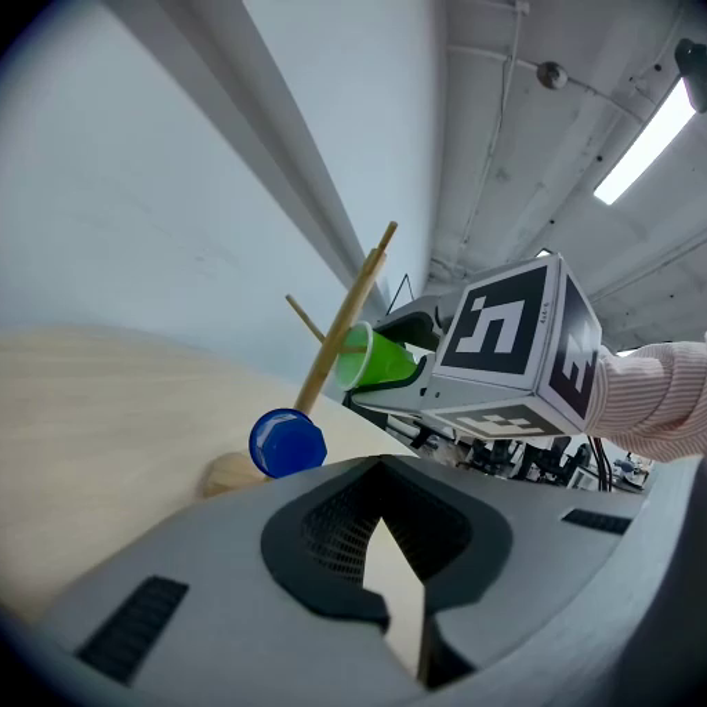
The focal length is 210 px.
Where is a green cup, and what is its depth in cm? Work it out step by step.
Pixel: (383, 362)
Edges: (356, 387), (388, 341)
Apparent size = √((388 − 356)² + (387 − 341)²) = 56 px
True size ≈ 5.5 cm
Depth = focal length × true size / apparent size = 210 × 5.5 / 56 = 20.6 cm
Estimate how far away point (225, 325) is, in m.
0.682
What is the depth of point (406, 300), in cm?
205.3
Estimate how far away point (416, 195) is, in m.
1.526
